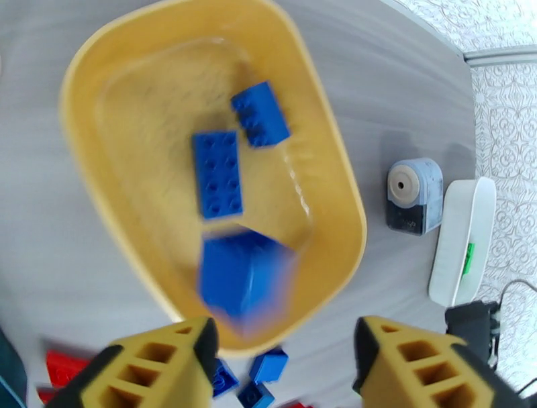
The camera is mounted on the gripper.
To bring the yellow tray at (154, 80) to the middle of the view, should the image content be dragged left or right? Right
Pulling the yellow tray at (154, 80) toward the side edge of the photo it's closest to: right or left? Left
On a round trip from its current spot to the blue Lego brick at (215, 147) and back, does the gripper's outbound leg head left in the camera view? Yes
